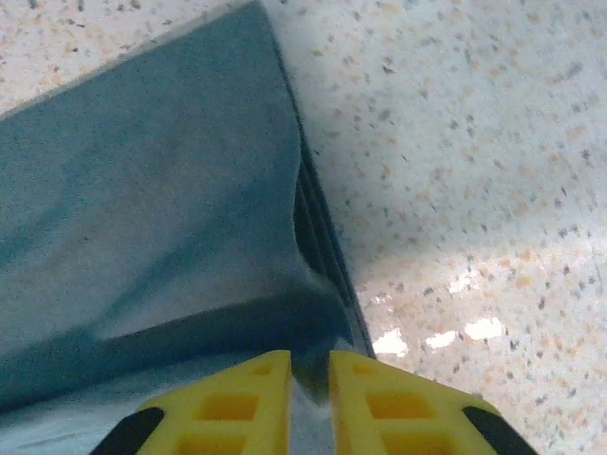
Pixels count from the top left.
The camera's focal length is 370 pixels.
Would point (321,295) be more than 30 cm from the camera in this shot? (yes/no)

No.

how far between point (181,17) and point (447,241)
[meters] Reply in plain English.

Point (181,17) and point (447,241) sit about 0.107 m from each other.

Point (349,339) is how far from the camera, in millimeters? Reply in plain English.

Looking through the camera, point (349,339) is about 121 mm away.

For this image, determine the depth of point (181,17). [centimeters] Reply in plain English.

The z-distance from the camera to point (181,17) is 11.1 cm.

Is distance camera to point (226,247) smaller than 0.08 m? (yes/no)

No.

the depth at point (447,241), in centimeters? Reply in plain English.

Measured from the camera, point (447,241) is 11.8 cm away.

